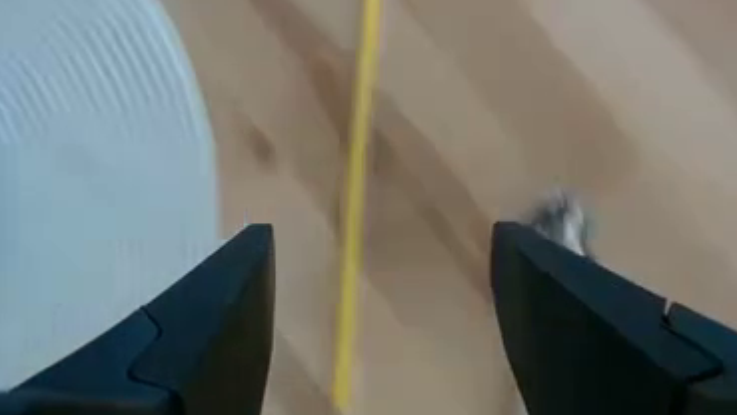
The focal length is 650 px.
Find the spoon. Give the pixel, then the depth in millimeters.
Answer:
(556, 216), 289 millimeters

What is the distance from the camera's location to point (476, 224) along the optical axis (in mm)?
297

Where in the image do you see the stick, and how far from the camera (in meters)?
(360, 134), 0.297 meters

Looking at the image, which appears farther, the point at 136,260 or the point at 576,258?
the point at 136,260

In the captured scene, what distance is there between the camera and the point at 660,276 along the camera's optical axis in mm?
297

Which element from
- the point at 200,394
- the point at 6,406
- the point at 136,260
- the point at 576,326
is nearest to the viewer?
the point at 6,406

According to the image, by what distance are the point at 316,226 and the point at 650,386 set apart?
9.11 inches

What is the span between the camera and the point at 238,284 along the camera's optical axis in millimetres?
82

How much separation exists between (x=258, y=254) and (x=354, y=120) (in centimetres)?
20.9

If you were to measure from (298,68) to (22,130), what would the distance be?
13.3 cm

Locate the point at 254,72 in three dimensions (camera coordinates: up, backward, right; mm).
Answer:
(63, -298, -53)

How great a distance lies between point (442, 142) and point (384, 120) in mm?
28

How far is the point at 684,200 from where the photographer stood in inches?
11.75

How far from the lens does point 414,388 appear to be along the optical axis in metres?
0.295

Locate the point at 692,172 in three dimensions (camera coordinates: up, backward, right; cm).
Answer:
(1.6, -29.9, 14.5)

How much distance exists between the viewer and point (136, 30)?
11.64 inches

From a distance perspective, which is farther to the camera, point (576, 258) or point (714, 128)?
point (714, 128)

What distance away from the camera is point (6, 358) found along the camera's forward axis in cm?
29.2

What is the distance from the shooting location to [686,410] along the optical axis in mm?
66
